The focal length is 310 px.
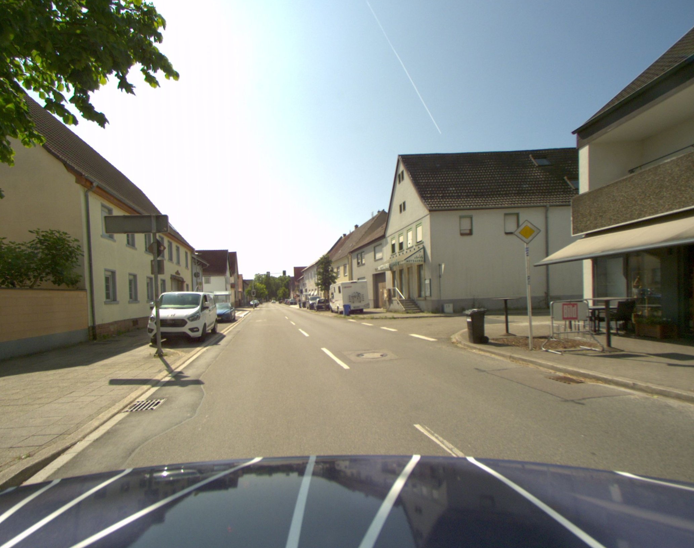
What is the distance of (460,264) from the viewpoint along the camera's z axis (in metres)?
21.4

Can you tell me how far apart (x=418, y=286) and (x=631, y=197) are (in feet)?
47.7

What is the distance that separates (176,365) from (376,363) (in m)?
5.21

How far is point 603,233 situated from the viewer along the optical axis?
32.1ft

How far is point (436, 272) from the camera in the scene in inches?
835

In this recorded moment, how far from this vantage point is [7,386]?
5.33 metres

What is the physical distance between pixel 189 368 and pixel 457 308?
17.9 m

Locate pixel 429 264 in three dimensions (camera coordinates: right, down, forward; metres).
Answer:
(5.41, -0.56, 21.63)

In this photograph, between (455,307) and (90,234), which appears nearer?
(90,234)

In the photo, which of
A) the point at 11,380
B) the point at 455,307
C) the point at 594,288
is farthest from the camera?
the point at 455,307

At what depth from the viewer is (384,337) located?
12.2 metres

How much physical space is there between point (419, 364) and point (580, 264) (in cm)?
516

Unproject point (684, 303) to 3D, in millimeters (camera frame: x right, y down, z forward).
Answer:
(8071, 779, 8337)

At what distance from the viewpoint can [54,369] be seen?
6752 millimetres

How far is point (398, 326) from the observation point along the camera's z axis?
50.9ft

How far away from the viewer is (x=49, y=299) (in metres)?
9.23

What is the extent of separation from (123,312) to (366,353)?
12889 millimetres

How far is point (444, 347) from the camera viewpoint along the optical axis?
9.70 metres

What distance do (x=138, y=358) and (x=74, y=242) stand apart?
21.3 ft

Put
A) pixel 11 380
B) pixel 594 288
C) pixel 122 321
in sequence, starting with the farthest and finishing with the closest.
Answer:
1. pixel 122 321
2. pixel 594 288
3. pixel 11 380

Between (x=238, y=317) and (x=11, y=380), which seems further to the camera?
(x=238, y=317)

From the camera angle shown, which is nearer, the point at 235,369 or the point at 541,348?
the point at 235,369

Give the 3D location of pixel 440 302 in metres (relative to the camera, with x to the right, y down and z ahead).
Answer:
(6.08, 1.95, 20.99)
